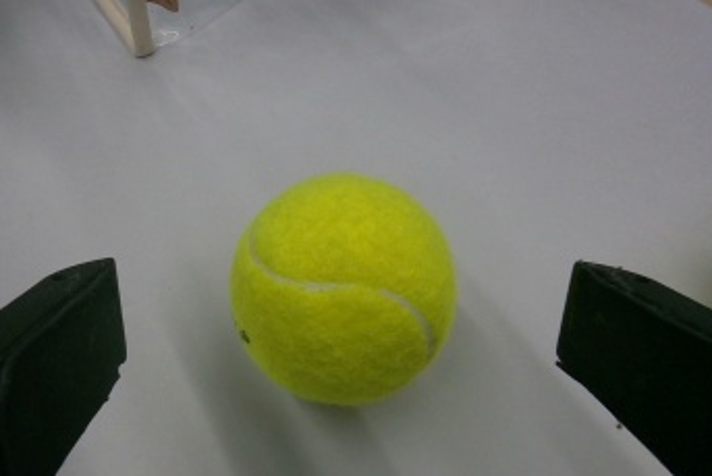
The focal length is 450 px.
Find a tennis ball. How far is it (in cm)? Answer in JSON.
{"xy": [343, 279], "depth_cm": 10.6}
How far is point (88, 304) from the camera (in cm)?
7.4
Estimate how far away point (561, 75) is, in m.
0.249
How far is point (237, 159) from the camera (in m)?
0.208
